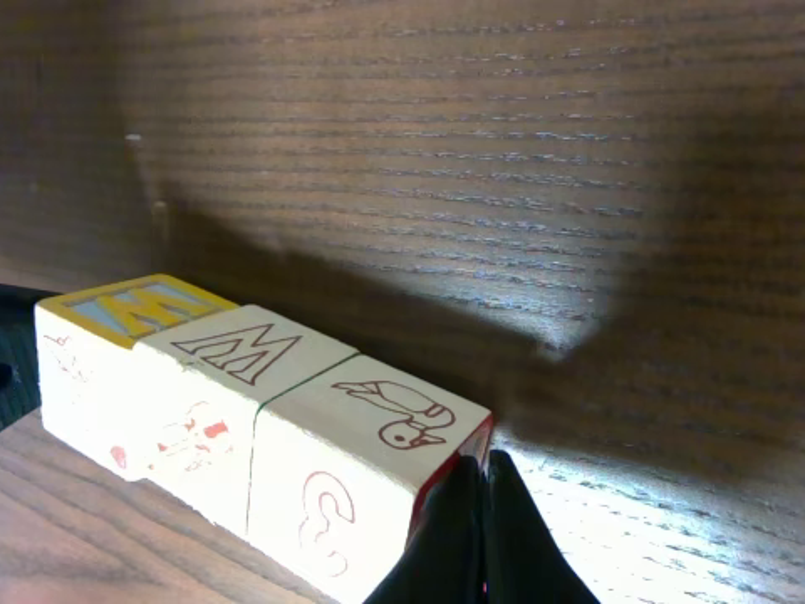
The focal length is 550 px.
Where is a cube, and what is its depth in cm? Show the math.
Position in the image: (222, 363)
Endpoints: (162, 486), (268, 310)
Apparent size = √((268 − 162)² + (486 − 310)²) = 205 px
Physical size ≈ 3.9 cm
Distance from the camera = focal length × physical size ÷ apparent size = 550 × 3.9 ÷ 205 = 10.5 cm
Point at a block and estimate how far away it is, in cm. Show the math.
Position in the image: (363, 435)
Endpoints: (272, 556), (417, 378)
Apparent size = √((417 − 272)² + (556 − 378)²) = 230 px
Physical size ≈ 3.9 cm
Distance from the camera = focal length × physical size ÷ apparent size = 550 × 3.9 ÷ 230 = 9.3 cm
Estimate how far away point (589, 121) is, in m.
0.092
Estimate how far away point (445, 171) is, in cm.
10.3
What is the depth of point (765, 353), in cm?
8.7
